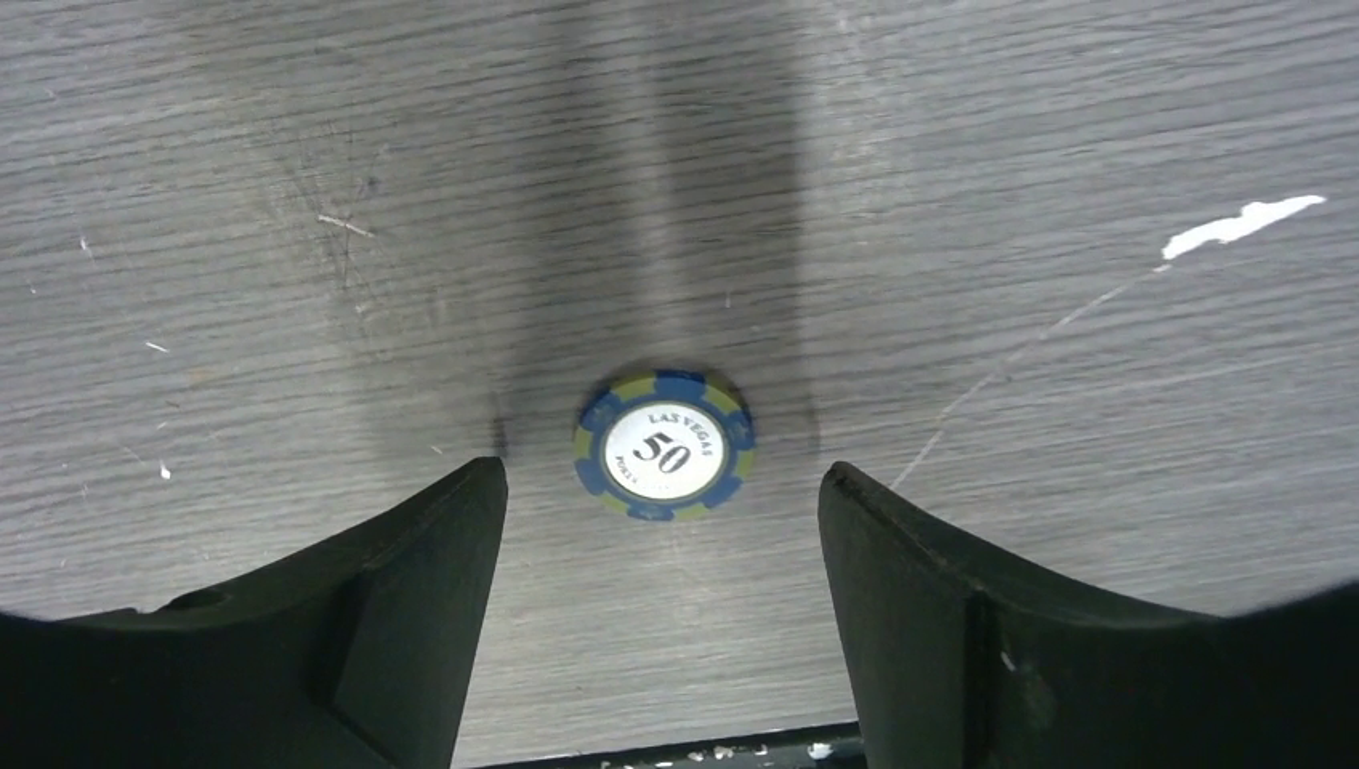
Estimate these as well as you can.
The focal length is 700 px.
**Question:** How wide do my fingers need to spread to hold the poker chip? Round it.
**Answer:** Something like 4 centimeters.

**Question:** Camera distance of the poker chip? Round it.
**Answer:** 15 centimeters.

